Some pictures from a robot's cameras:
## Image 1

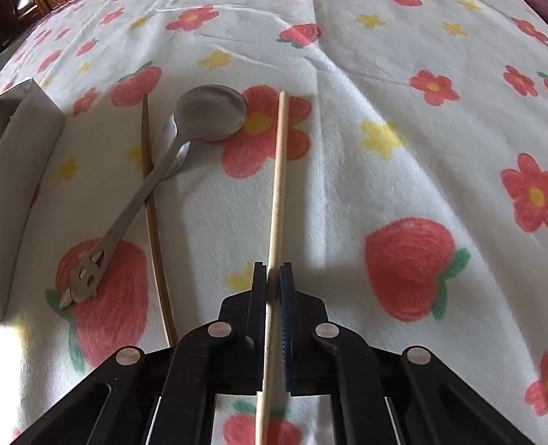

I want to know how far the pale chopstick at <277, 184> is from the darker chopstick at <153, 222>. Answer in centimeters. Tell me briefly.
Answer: Just about 7.0cm.
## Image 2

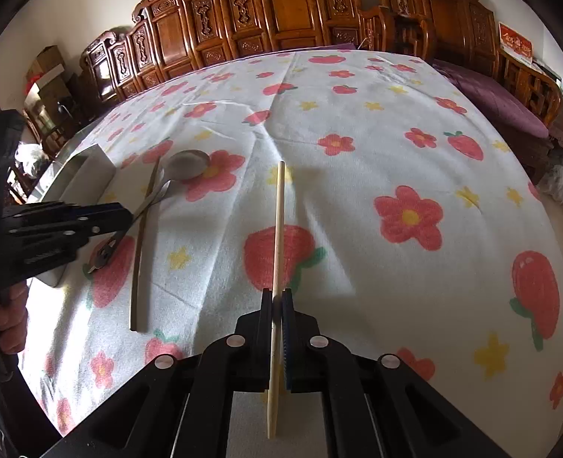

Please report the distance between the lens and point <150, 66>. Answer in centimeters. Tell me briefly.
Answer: Around 100.6cm.
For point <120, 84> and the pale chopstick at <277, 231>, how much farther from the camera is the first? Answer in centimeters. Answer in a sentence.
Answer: Point <120, 84> is farther by 94.5cm.
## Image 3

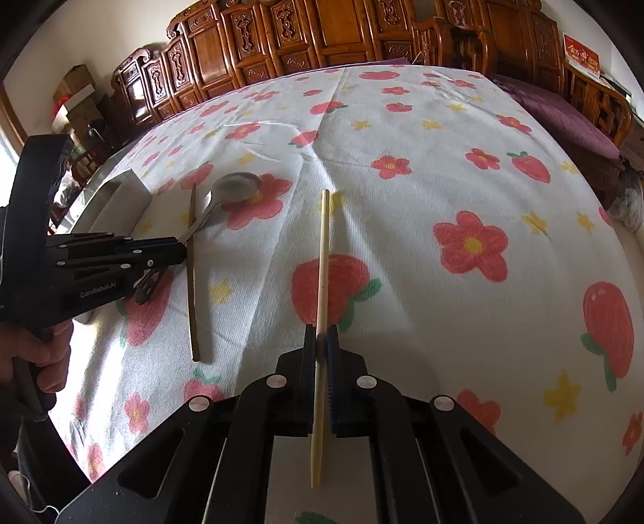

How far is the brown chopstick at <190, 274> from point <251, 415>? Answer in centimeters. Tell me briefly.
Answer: About 14.7cm.
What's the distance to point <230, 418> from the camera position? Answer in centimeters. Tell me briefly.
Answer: Roughly 6.7cm from the viewpoint.
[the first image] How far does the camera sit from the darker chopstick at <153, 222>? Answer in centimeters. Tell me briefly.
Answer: 15.1cm, roughly.
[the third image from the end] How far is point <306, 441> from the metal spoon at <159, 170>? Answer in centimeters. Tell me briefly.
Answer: Estimated: 15.9cm.
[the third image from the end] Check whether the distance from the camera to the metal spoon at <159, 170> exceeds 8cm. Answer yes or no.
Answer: yes
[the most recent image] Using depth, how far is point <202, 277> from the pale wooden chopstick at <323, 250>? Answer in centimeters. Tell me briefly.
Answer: ~9.5cm
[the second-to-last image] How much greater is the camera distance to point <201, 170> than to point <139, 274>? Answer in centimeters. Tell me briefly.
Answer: Roughly 5.0cm farther from the camera.
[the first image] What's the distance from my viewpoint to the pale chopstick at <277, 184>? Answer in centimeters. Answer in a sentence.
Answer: The pale chopstick at <277, 184> sits about 14.7cm away.
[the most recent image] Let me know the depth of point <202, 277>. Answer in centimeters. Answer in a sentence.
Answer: The depth is 17.3cm.
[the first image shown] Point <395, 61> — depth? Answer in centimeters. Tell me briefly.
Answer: About 17.3cm.
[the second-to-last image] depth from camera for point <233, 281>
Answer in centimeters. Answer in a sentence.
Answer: I'd say 14.2cm.
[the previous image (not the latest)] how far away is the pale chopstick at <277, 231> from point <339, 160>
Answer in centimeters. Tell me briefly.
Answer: Close to 9.0cm.
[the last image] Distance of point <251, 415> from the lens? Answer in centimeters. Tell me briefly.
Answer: Somewhere near 6.3cm.
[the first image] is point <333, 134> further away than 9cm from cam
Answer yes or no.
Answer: yes
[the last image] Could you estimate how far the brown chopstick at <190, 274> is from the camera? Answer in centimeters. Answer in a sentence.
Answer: It's 17.8cm away.
